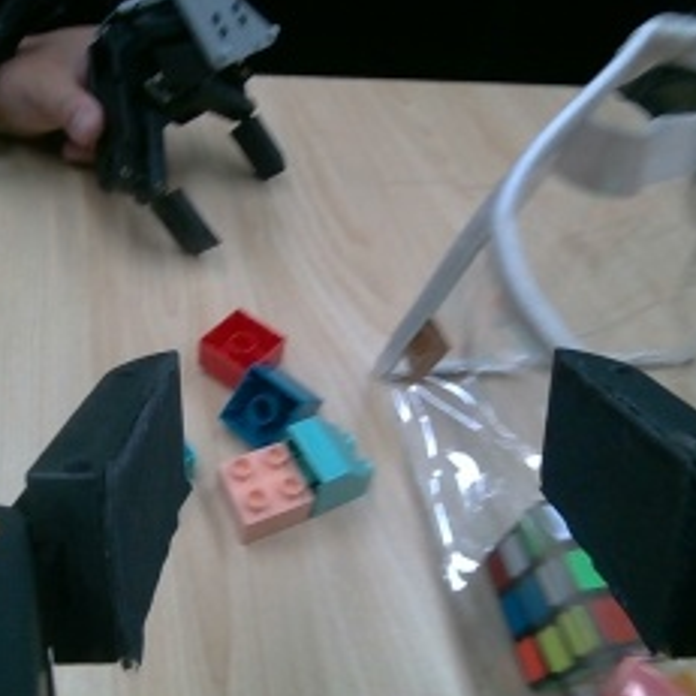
The true width of the salmon-pink block at pixel (269, 492) is 32 millimeters.
Looking through the camera, the salmon-pink block at pixel (269, 492) is about 276 millimeters away.
The estimated distance from the salmon-pink block at pixel (269, 492) to the teal block at pixel (335, 468) is 30 millimeters.
